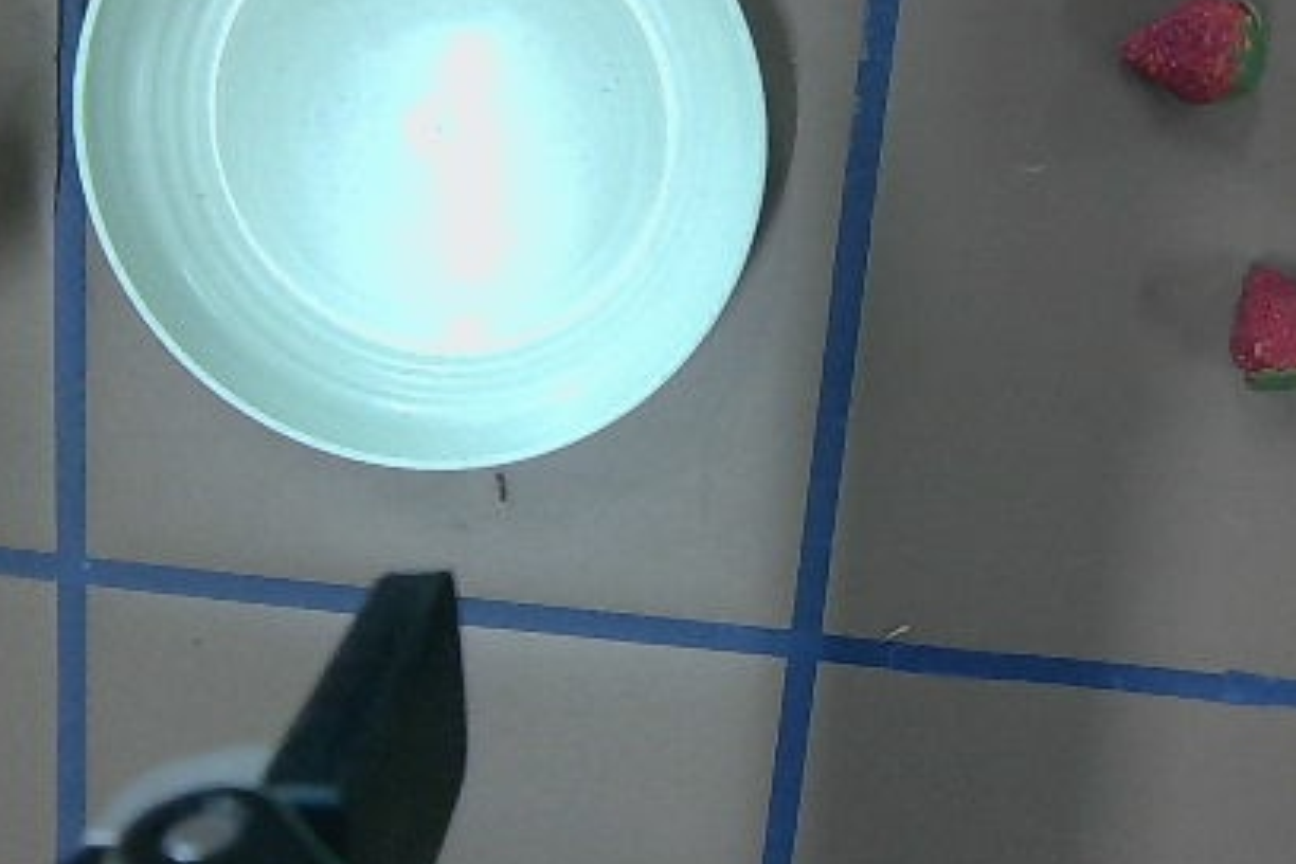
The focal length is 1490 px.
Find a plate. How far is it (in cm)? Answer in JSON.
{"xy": [424, 93], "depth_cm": 43.9}
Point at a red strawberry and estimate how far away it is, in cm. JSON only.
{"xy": [1205, 52], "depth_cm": 41.2}
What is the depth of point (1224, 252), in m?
0.45
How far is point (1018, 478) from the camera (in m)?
0.47
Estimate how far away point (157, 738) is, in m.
0.49
